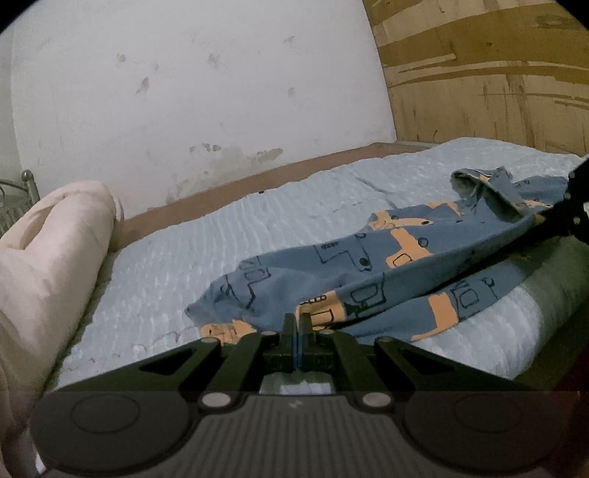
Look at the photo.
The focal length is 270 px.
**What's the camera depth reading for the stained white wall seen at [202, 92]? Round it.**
120 cm

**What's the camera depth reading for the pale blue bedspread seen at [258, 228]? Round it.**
46 cm

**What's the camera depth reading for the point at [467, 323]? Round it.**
15 cm

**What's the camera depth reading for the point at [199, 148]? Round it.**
132 cm

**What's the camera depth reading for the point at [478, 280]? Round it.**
17 cm

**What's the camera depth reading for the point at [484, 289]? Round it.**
16 cm

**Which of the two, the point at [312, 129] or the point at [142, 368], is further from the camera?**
The point at [312, 129]

